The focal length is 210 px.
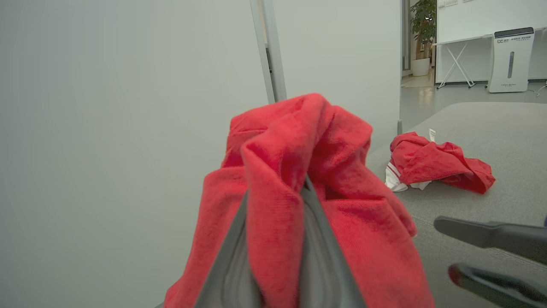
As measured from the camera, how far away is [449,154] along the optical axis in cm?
39.5

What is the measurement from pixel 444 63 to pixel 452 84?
33.0 centimetres

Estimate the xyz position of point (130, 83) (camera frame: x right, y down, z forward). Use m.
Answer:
(-0.316, -0.144, 0.453)

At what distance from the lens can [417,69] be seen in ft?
13.269

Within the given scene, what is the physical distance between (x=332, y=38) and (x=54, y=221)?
38.40 inches

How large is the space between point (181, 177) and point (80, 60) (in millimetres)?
328

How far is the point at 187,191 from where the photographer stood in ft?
1.876

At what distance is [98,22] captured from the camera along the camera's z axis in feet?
1.299

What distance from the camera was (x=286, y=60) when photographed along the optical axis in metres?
0.702

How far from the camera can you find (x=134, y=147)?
0.478 metres

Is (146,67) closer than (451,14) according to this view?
Yes

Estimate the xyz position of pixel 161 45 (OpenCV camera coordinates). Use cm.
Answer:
(-25.9, -23.9, 47.6)

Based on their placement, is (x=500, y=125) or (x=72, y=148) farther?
(x=500, y=125)

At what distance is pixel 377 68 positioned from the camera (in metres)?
1.037

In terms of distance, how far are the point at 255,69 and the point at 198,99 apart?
20.3cm

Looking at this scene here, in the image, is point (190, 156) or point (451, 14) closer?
point (190, 156)

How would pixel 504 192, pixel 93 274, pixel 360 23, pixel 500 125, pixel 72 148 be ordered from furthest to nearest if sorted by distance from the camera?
pixel 360 23 → pixel 500 125 → pixel 93 274 → pixel 72 148 → pixel 504 192

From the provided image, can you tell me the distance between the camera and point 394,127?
1258 mm

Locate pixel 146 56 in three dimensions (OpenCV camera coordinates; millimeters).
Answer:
(-286, -206, 461)

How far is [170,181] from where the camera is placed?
0.539m

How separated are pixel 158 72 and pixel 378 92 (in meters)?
1.016

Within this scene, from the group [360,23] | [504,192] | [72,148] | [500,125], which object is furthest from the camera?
[360,23]

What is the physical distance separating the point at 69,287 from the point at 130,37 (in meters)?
0.564
